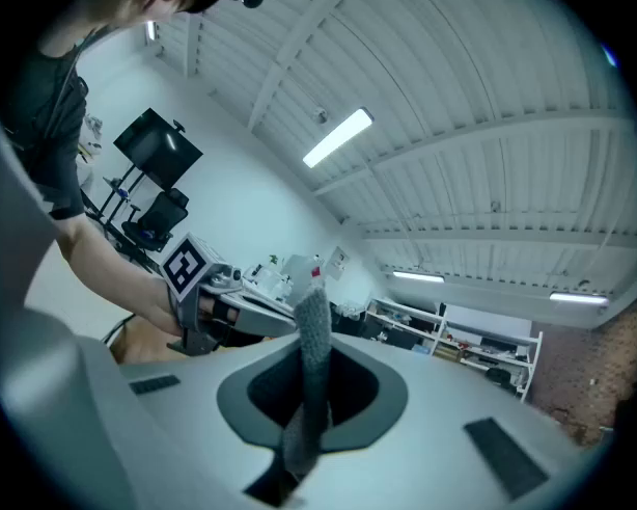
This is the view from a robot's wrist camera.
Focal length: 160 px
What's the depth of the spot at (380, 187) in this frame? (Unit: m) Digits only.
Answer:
2.18
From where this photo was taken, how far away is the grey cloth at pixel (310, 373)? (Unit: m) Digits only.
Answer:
0.08
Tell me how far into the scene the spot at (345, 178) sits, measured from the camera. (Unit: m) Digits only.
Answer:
2.32
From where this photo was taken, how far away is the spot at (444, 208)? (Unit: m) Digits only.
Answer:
1.90
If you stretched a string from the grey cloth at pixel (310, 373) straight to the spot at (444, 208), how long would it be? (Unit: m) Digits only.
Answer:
2.71
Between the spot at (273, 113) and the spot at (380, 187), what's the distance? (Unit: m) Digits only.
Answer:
2.00
